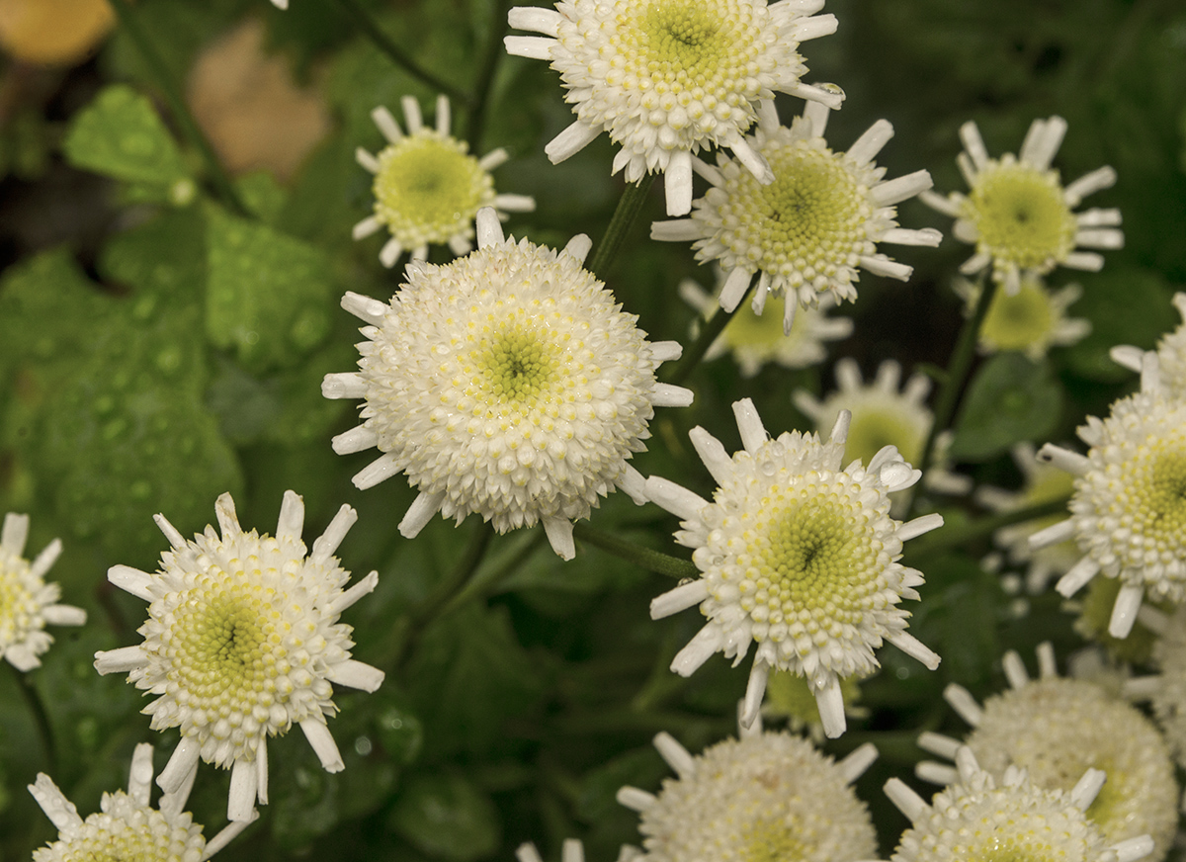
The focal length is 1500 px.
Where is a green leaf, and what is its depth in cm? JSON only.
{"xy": [126, 141], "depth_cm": 11.5}
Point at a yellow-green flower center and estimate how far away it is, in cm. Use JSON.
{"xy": [429, 189], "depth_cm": 8.8}
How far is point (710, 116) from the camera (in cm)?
7.3
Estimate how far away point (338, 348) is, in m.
0.107
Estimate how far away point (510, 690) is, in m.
0.100
